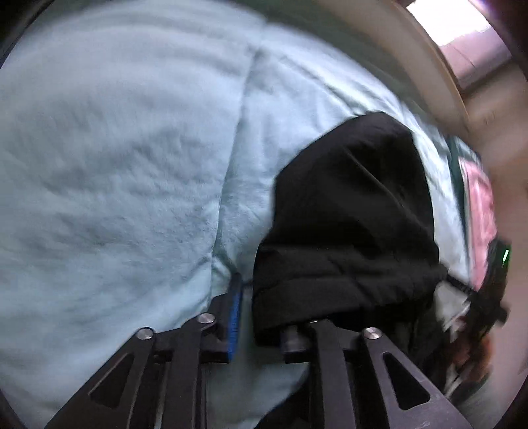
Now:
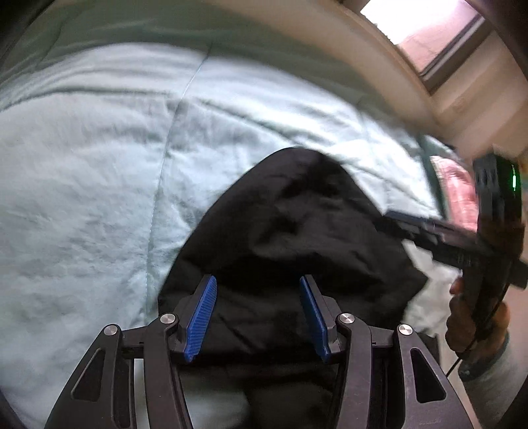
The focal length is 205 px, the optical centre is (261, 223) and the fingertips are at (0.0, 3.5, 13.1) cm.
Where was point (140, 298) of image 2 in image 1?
[212, 232]
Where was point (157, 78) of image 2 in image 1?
[230, 24]
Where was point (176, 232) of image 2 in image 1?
[257, 165]
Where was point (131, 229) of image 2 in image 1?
[213, 149]
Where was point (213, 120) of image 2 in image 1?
[289, 73]
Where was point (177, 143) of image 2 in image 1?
[258, 83]
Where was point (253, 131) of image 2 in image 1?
[324, 92]
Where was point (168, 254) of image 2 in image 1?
[249, 187]
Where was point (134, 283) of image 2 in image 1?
[208, 212]
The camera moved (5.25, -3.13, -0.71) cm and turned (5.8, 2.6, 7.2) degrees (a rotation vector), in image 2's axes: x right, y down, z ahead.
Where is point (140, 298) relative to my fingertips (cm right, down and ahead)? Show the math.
Match in image 1: (212, 232)
Lens distortion: too large to triangulate
Estimated depth ≈ 11.1 cm
Right of the camera ≈ -8.0 cm
Down from the camera ≈ 4.9 cm
Offset = (right, down, depth) - fingertips = (-8.0, 4.9, 11.1) - (0.0, 3.5, 13.1) = (-8.0, 1.4, -2.0) cm
Would closing now pinch that exact spot? no
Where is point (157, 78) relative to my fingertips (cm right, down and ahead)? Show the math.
Match in image 1: (230, 24)
Lens distortion: too large to triangulate
Estimated depth ≈ 17.9 cm
Right of the camera ≈ -12.9 cm
Down from the camera ≈ -17.9 cm
Offset = (right, down, depth) - fingertips = (-12.9, -17.9, 17.9) - (0.0, 3.5, 13.1) = (-12.9, -21.4, 4.8) cm
Would closing now pinch that exact spot? no
